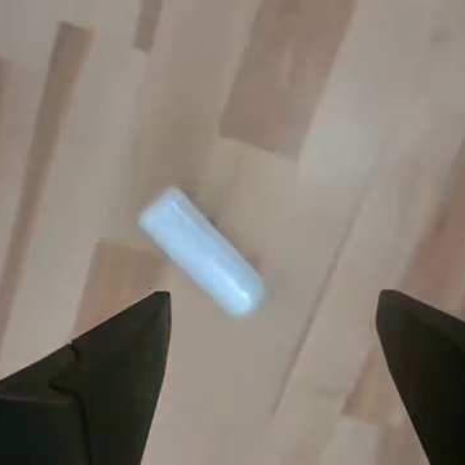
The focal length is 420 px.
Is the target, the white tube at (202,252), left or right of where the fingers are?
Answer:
left
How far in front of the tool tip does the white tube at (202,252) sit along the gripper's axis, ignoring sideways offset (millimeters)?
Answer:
101
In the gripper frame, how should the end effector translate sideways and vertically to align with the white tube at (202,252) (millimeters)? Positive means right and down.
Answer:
-28, 27
